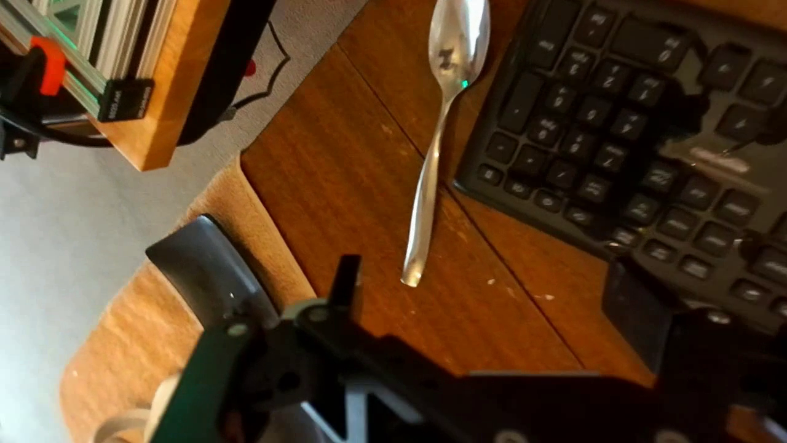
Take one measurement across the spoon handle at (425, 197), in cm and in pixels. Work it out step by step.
Actual size ≈ 13.5 cm
Edge pixels: (411, 286), (441, 107)
Size in the image = √((441 − 411)² + (286 − 107)²) = 181 px
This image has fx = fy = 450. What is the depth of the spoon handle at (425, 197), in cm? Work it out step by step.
Distance from the camera = focal length × actual size / size in the image = 450 × 13.5 / 181 = 33.6 cm
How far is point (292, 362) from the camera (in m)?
0.11
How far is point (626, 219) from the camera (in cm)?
24.8
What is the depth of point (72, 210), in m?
1.98
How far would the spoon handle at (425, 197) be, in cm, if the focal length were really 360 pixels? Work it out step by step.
Distance from the camera = focal length × actual size / size in the image = 360 × 13.5 / 181 = 26.9 cm
